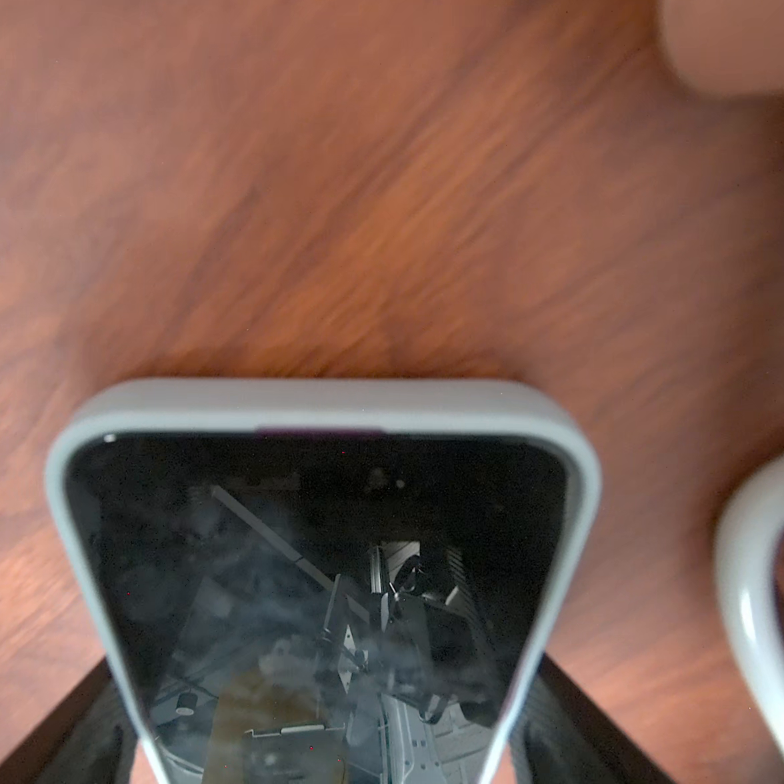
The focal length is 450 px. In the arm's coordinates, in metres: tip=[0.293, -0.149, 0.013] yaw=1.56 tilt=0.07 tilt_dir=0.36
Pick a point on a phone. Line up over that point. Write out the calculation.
Phone: at (379, 560)
Spot straight below the gripper: (329, 645)
Offset right in the image ~ 0.007 m
Offset up in the image ~ 0.039 m
Image right, in the arm's axes = (cos(yaw), sin(yaw)) = (cos(1.56), sin(1.56)) = (0.011, 1.000)
Image up, in the arm's axes = (-sin(yaw), cos(yaw)) = (-1.000, 0.011)
Move = offset right * image right + offset up * image up = 0.007 * (0.011, 1.000) + 0.039 * (-1.000, 0.011) = (-0.039, 0.007) m
New position = tip + move = (0.293, -0.149) + (-0.039, 0.007) = (0.254, -0.142) m
Length of the move = sqrt((-0.039)**2 + 0.007**2) = 0.040 m
Lined up to begin with (within 0.02 m)? 0.040 >= 0.02, so no
